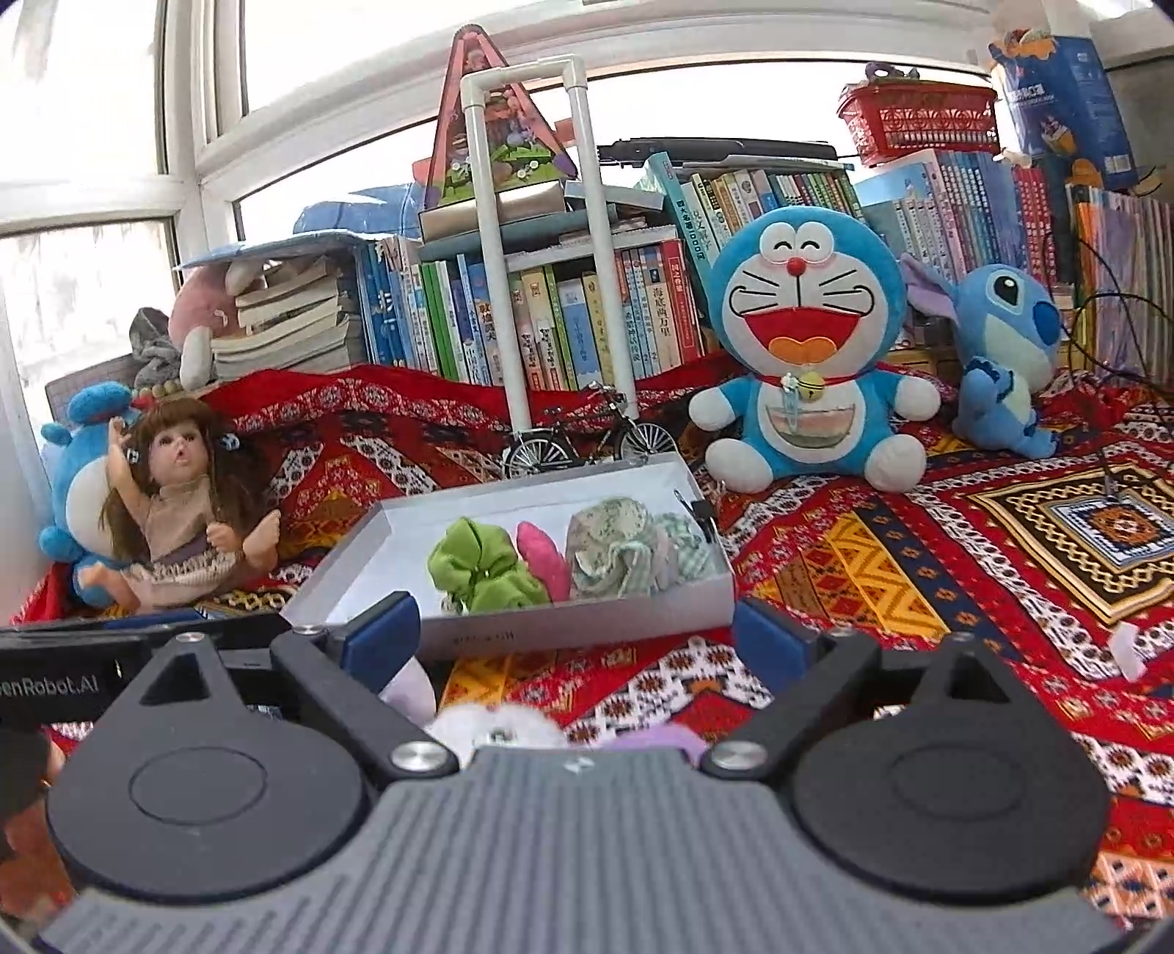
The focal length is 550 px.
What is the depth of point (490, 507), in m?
0.506
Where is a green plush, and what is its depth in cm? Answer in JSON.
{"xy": [475, 564], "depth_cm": 33.9}
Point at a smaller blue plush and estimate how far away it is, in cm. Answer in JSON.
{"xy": [1004, 316], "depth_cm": 37.1}
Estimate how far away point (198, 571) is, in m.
0.386
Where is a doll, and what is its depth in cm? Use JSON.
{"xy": [181, 511], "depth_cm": 41.8}
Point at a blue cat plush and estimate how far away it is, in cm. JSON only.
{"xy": [805, 293], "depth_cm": 37.5}
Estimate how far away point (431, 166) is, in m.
0.552
